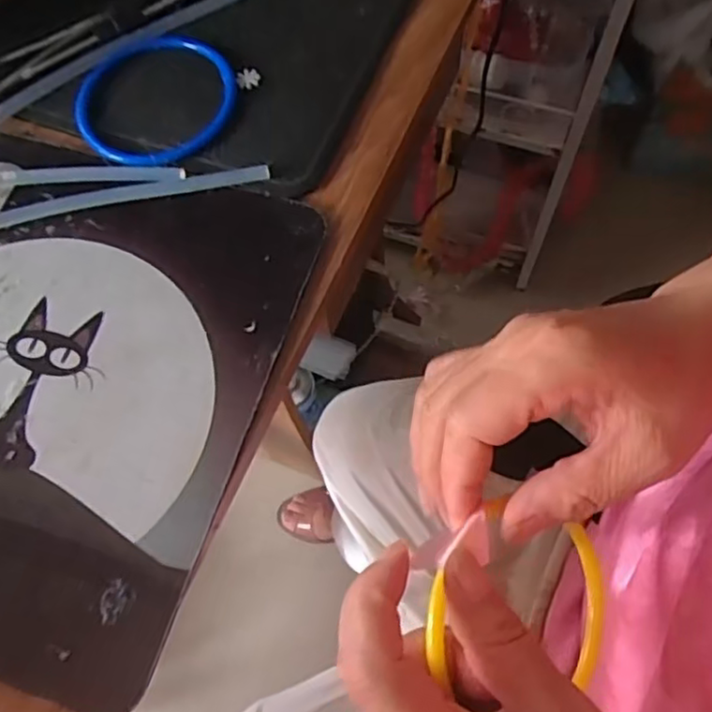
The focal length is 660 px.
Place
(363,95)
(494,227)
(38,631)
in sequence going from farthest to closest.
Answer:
(494,227), (363,95), (38,631)

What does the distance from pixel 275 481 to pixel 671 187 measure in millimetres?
871

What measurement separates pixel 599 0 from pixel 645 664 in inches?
28.86

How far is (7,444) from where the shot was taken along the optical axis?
29.8 centimetres

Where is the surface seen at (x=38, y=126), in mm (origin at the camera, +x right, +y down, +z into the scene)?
(-178, -129, 371)

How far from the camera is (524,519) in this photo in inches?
8.87

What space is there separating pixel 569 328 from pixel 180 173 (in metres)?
0.23

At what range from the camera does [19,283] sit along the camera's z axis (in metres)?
0.33

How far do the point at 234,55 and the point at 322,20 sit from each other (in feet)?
0.19

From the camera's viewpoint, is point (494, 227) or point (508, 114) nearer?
point (508, 114)

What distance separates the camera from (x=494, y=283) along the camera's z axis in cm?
107.3

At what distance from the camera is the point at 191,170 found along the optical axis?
0.35 m

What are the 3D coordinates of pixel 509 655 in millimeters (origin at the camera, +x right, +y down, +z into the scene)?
(47, 92, 202)

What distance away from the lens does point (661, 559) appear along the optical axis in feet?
0.91

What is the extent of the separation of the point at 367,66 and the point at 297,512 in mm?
693

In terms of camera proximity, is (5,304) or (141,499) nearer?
(141,499)

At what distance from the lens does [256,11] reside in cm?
39.2

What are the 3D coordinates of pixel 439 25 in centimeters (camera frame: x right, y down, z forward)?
(5.0, -19.5, 39.0)

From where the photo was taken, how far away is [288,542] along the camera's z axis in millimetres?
970

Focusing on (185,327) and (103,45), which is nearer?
(185,327)

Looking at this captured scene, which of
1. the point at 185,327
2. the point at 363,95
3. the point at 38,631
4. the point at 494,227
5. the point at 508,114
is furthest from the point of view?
the point at 494,227

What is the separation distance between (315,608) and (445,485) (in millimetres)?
791

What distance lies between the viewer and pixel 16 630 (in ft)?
0.88
